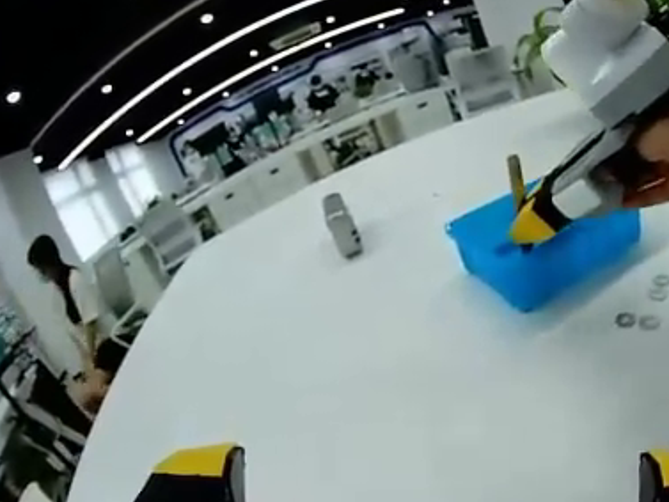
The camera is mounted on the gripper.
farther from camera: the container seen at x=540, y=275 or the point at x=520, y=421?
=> container seen at x=540, y=275
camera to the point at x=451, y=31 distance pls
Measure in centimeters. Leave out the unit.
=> 417
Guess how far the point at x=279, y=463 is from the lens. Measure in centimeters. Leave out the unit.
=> 26
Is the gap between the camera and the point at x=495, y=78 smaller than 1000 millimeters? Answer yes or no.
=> No.
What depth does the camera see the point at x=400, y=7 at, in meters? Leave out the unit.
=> 4.11
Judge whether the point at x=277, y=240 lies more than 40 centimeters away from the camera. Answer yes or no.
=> Yes.
